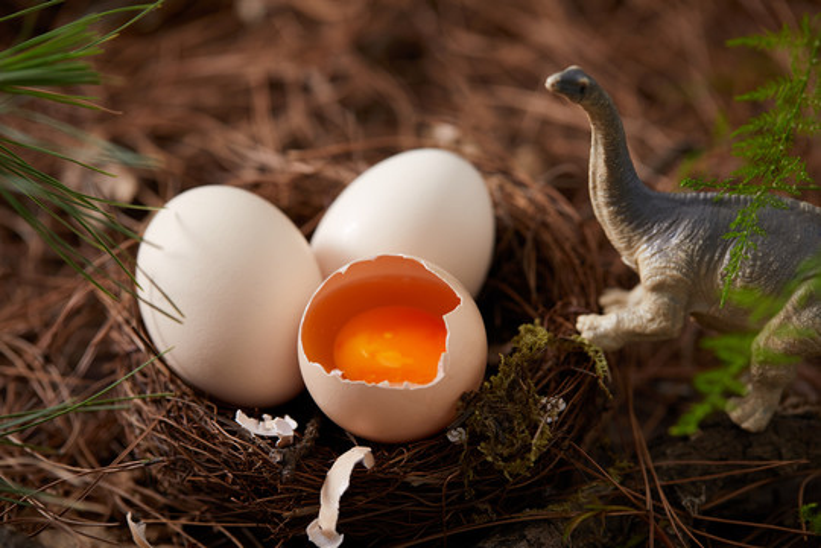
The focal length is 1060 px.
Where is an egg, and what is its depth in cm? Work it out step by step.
Location: (227, 293)
Edge pixels: (198, 187), (257, 405)
Size in pixels = sqrt((257 - 198)^2 + (405 - 187)^2) = 226 px
Actual size: about 5.2 cm
Distance = focal length * actual size / size in pixels = 1060 * 5.2 / 226 = 24.4 cm
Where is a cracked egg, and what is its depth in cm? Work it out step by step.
Location: (391, 347)
Edge pixels: (321, 408), (464, 286)
Size in pixels = sqrt((464 - 321)^2 + (408 - 286)^2) = 188 px
Actual size: about 4.3 cm
Distance = focal length * actual size / size in pixels = 1060 * 4.3 / 188 = 24.2 cm
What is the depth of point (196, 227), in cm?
24.5
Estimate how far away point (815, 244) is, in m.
0.227
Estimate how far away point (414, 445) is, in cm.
23.7
